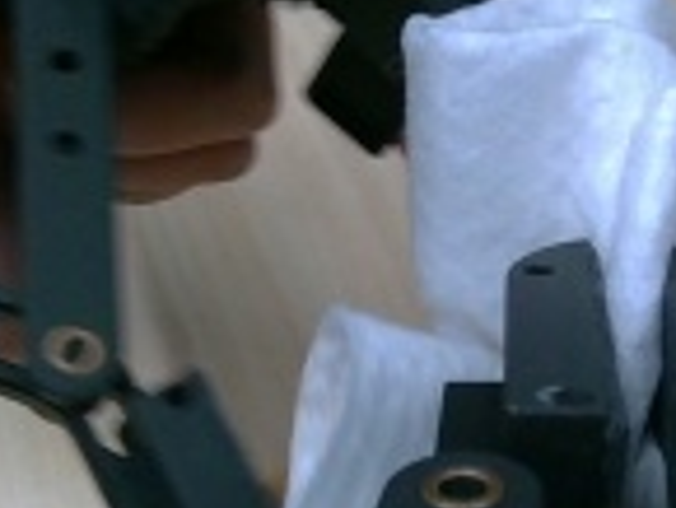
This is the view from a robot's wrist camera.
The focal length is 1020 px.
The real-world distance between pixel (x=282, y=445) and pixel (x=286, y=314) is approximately 4.0 centimeters.
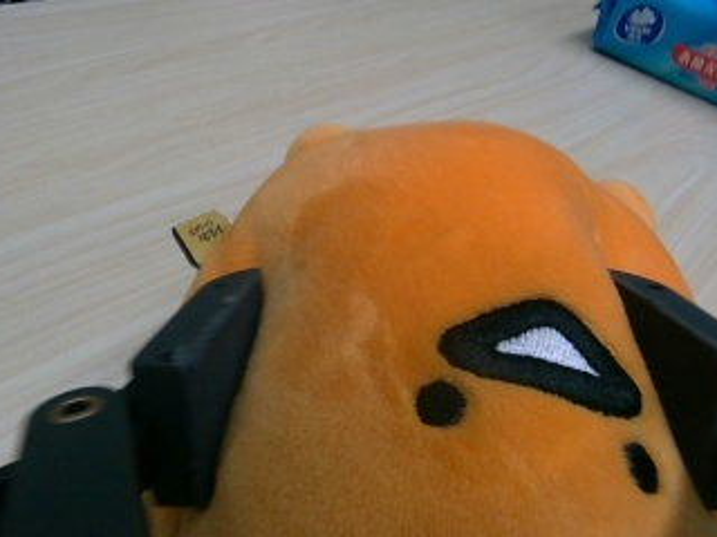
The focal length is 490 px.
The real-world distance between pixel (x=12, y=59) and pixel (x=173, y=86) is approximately 9.1 centimeters.
